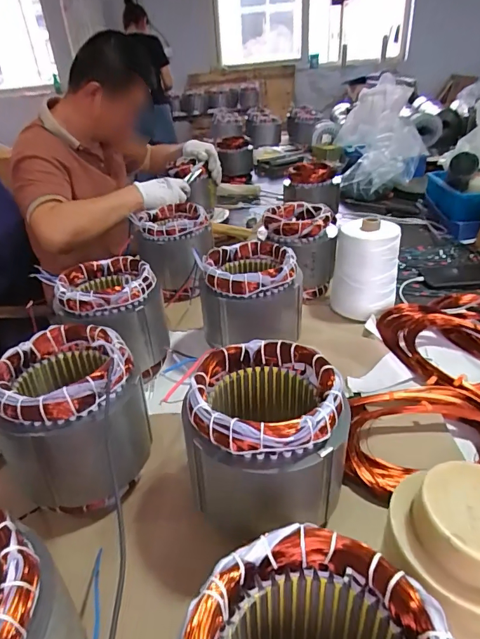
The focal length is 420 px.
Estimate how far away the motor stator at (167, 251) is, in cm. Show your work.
Endpoints: (178, 204), (178, 300)
True span: about 20.1 cm
Span in the image = 300 - 204 = 96 px
Depth = focal length * true span / span in the image = 420 * 20.1 / 96 = 87.9 cm
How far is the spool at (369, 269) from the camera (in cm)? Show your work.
Endpoints: (369, 217), (361, 322)
True span: about 18.7 cm
Span in the image = sqrt((369 - 361)^2 + (322 - 217)^2) = 105 px
Depth = focal length * true span / span in the image = 420 * 18.7 / 105 = 74.8 cm
